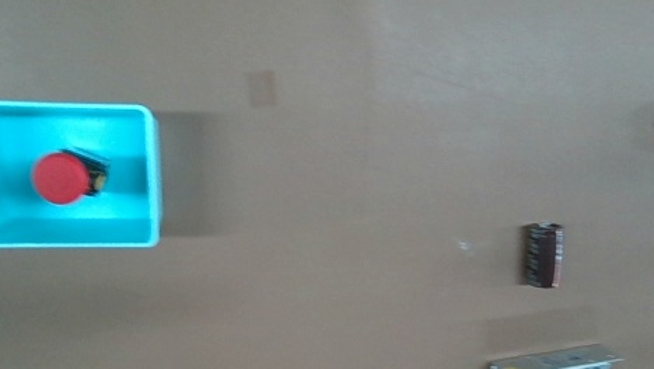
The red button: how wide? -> 3.9 centimetres
